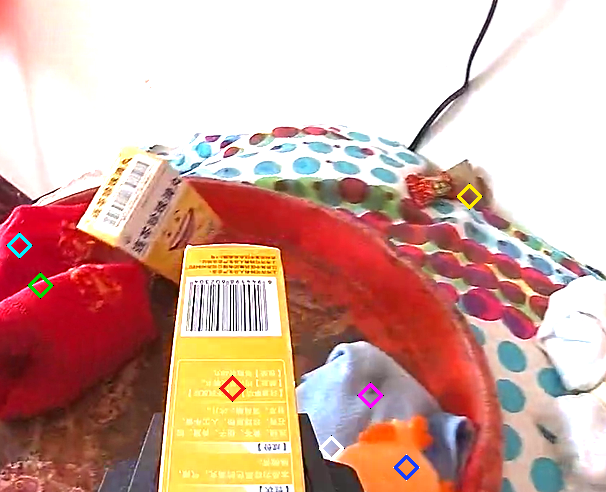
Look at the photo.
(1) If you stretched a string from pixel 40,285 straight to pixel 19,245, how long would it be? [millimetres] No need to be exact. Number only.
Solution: 48
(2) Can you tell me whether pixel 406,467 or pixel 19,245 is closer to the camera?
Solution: pixel 406,467
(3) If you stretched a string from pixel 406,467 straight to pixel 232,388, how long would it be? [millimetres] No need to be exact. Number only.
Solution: 86
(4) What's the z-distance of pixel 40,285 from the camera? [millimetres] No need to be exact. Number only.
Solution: 182
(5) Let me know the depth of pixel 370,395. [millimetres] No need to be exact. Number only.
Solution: 181
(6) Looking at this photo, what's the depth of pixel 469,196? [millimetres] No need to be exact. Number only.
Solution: 415
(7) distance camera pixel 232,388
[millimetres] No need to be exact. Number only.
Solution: 91
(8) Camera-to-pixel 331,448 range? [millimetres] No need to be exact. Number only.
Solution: 171
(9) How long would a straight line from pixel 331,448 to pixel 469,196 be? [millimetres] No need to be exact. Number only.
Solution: 316
